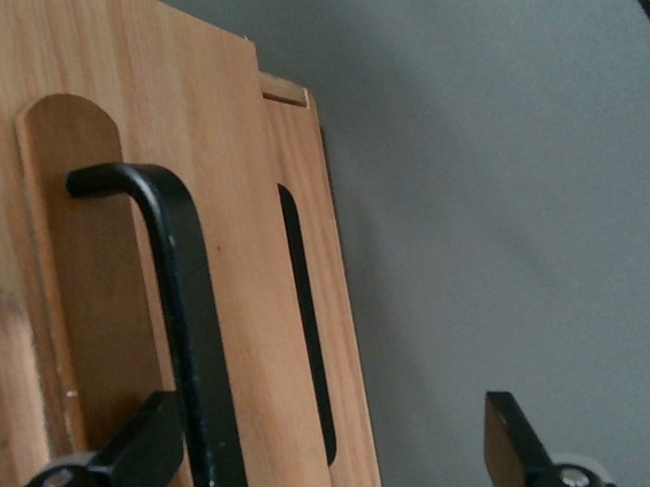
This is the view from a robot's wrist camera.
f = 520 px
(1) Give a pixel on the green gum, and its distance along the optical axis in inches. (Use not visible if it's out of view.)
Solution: not visible
(2) Could you estimate how far the point at (283, 324) is from the camera?
Solution: 9.5 inches.
(3) Camera distance of the point at (401, 143)?
Solution: 14.9 inches.
(4) Locate the black handle with one point. (Use not visible if it's out of view.)
Solution: (185, 304)
